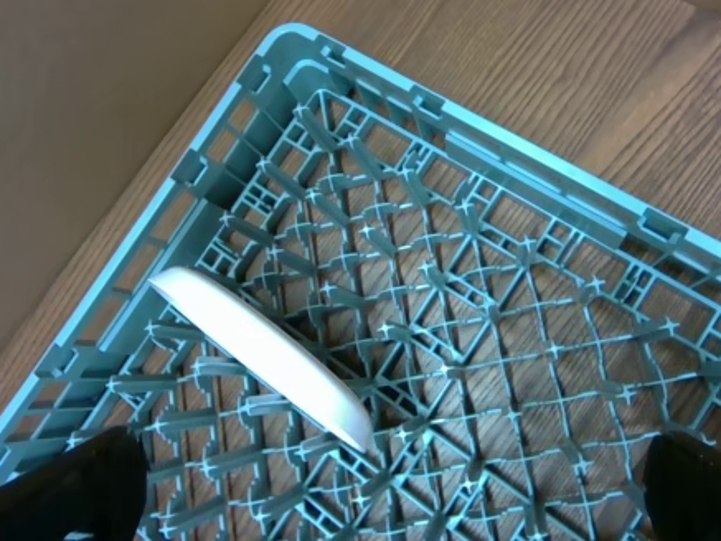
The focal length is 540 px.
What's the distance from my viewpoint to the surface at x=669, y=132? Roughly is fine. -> 17 inches.
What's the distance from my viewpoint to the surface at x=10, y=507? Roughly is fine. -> 3 inches.
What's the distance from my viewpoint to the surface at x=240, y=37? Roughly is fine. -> 23 inches.
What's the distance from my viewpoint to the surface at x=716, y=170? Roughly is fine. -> 17 inches.
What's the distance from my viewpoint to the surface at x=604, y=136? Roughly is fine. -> 18 inches.
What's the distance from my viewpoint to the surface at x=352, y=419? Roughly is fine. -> 13 inches.
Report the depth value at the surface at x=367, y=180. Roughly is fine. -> 20 inches.
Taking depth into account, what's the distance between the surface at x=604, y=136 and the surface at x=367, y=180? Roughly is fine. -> 8 inches.
